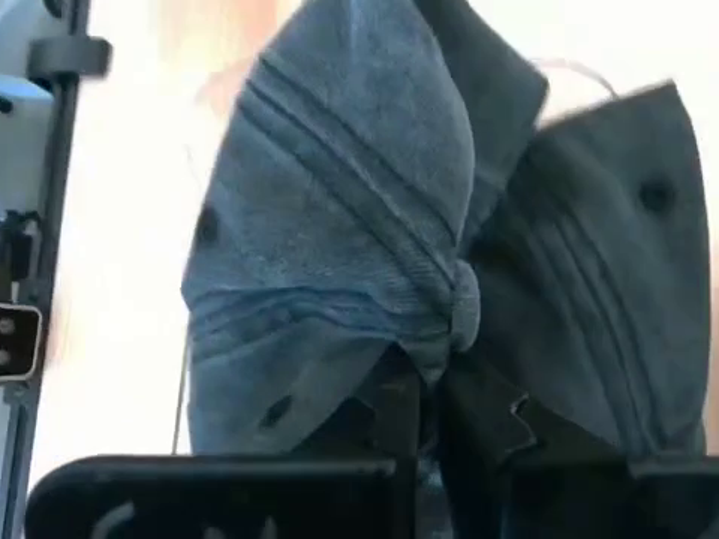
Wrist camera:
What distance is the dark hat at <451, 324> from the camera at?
about 0.096 m
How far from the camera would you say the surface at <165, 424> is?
about 0.290 m
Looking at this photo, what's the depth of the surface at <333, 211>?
about 0.102 m
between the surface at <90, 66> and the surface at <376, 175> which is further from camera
the surface at <90, 66>
